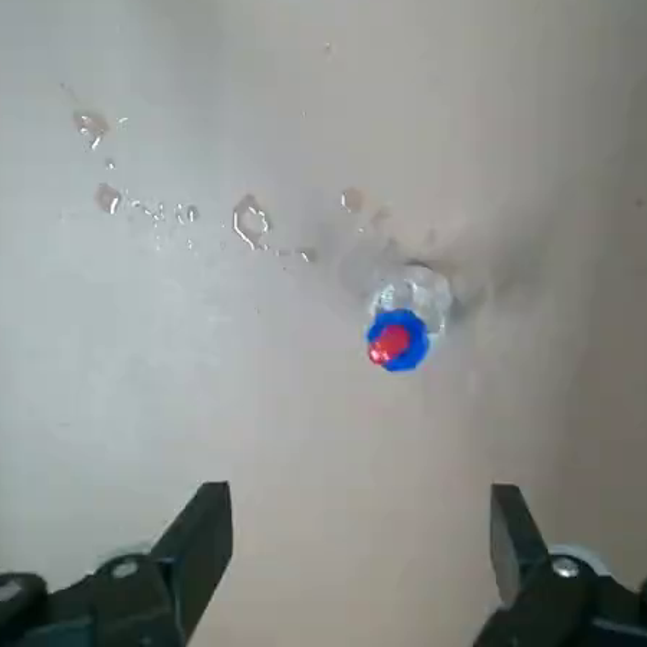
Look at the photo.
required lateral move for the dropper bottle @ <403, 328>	right
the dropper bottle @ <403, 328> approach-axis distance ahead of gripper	16 cm
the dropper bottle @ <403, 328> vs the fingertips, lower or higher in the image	higher
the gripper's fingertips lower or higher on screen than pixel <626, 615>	higher
